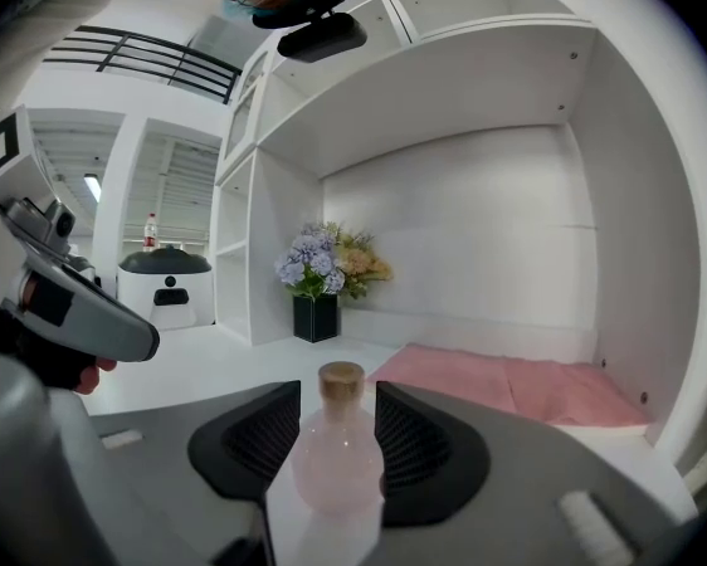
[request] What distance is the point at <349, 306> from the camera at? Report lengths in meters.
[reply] 0.51m
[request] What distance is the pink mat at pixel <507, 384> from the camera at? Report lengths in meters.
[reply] 0.21m
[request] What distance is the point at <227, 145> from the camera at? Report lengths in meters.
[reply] 0.49m
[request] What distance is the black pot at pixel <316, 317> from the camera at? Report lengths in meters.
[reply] 0.44m
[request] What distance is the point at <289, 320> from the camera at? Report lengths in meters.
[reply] 0.48m
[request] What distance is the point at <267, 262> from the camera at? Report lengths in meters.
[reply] 0.43m
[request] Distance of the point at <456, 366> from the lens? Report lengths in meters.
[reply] 0.28m
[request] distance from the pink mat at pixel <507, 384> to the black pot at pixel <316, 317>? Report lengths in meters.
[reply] 0.39m
